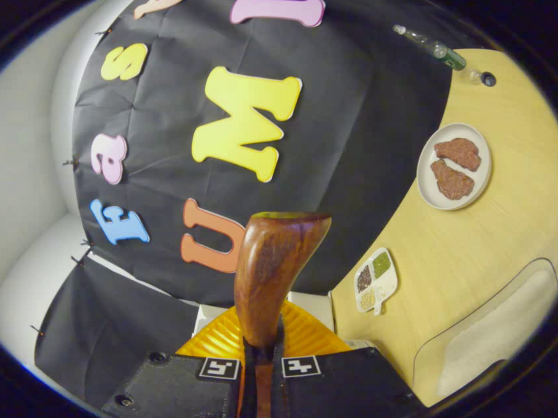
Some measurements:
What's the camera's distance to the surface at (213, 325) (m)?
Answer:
0.097
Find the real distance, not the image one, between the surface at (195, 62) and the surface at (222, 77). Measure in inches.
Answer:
5.2
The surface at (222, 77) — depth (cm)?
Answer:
52.4
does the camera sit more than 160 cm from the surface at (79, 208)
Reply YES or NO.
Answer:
NO
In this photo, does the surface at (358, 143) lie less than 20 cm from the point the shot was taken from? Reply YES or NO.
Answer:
NO
